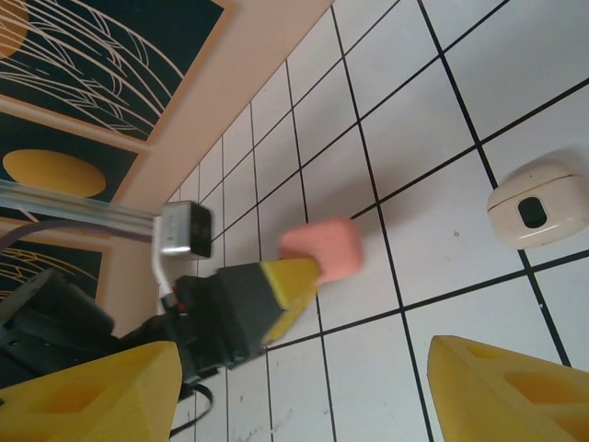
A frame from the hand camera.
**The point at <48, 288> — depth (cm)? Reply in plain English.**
Seen from the camera, the point at <48, 288> lies at a depth of 24.3 cm.

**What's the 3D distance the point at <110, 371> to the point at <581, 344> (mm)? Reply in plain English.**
The segment joining the point at <110, 371> and the point at <581, 344> has a length of 238 mm.

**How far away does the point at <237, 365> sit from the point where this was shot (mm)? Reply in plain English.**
The camera is separated from the point at <237, 365> by 244 mm.

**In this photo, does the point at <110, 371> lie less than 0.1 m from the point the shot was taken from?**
Yes.

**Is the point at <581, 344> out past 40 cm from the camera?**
No.

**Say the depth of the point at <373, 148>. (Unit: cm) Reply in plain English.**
The point at <373, 148> appears at a camera distance of 36.0 cm.

